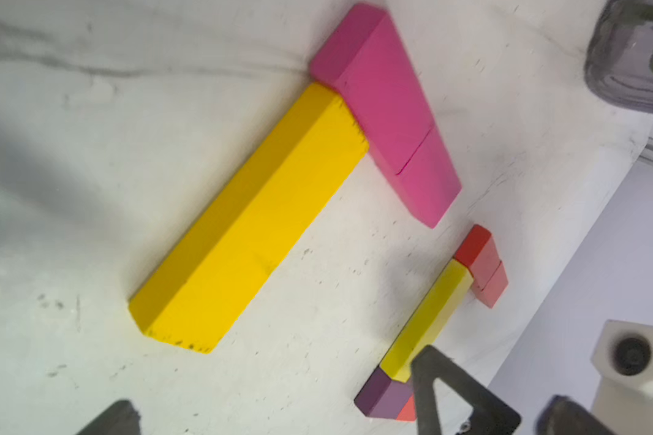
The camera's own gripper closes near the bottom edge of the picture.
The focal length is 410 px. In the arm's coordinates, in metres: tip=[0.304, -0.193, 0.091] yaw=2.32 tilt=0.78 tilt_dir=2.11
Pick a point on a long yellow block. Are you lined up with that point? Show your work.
Long yellow block: at (247, 217)
Going straight down, the gripper lands at: (218, 277)
Error right in the picture ≈ 0.013 m
Error up in the picture ≈ 0.015 m
Picture right, in the arm's axes = (cos(yaw), sin(yaw)) = (cos(2.32), sin(2.32)) = (-0.681, 0.732)
Picture up, in the arm's axes = (-sin(yaw), cos(yaw)) = (-0.732, -0.681)
Move = error right × picture right + error up × picture up = 0.013 × (-0.681, 0.732) + 0.015 × (-0.732, -0.681) = (-0.020, -0.001) m
Target = tip + move = (0.304, -0.193) + (-0.020, -0.001) = (0.284, -0.194) m
Distance to move = √((-0.020)² + (-0.001)²) = 0.02002 m
Lined up (within 0.02 m)? 0.02002 ≥ 0.02, so no
